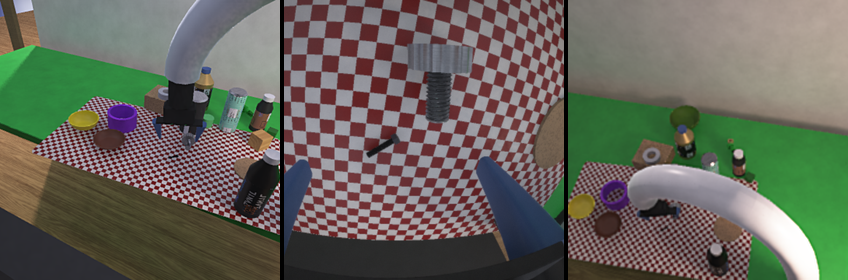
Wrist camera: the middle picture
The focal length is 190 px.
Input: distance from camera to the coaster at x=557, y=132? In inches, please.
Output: 7.2 in
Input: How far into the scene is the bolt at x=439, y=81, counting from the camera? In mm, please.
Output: 103 mm
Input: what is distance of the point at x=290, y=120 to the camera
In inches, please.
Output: 4.5 in
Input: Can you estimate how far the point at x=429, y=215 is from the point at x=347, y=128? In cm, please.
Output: 13.3 cm
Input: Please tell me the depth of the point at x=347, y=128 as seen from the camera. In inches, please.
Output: 5.1 in
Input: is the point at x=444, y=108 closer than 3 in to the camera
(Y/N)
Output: N
